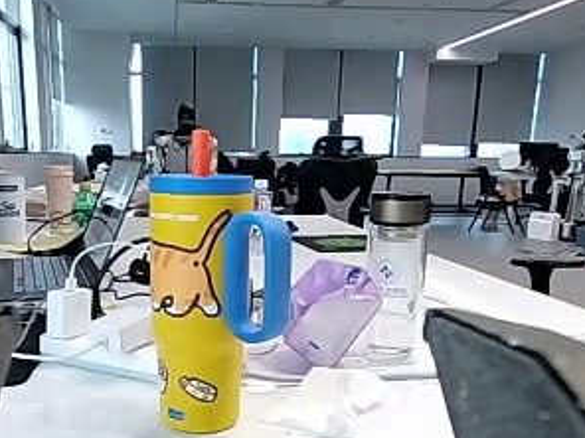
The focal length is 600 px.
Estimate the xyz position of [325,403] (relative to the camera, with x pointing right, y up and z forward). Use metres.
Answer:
(0.029, -0.165, 0.526)

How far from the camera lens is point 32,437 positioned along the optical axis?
442 millimetres

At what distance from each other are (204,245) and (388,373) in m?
0.28

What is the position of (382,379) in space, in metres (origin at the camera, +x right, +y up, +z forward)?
(0.084, -0.152, 0.563)

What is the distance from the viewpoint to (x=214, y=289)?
452mm

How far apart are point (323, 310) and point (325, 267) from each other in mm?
82

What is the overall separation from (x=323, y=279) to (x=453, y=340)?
590 mm

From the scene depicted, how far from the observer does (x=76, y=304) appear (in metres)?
0.62

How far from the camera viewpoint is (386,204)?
2.177ft

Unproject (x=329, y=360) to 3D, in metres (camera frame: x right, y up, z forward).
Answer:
(0.038, -0.148, 0.619)

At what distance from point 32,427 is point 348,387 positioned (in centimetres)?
28.4

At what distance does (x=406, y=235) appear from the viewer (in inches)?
26.16

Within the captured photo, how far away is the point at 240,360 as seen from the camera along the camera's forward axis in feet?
1.58

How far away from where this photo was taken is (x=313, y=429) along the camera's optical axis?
0.49 meters

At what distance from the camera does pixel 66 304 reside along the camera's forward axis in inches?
23.95

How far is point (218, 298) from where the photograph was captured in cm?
45.4
